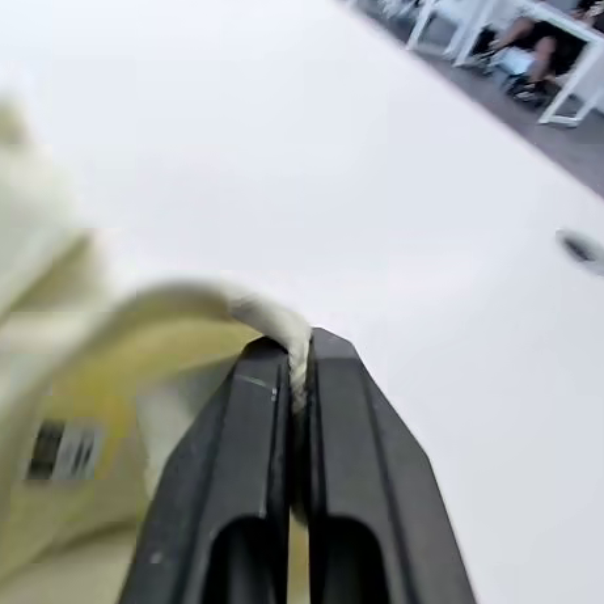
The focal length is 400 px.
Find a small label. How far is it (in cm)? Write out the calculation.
Pixel: (66, 451)
Opposite edges: (62, 480), (69, 422)
Size in the image = sqrt((69 - 62)^2 + (480 - 422)^2) = 58 px
True size ≈ 1.7 cm
Distance = focal length * true size / size in the image = 400 * 1.7 / 58 = 11.7 cm
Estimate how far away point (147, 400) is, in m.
0.10
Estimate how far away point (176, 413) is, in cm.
9.6
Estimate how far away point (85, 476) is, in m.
0.12
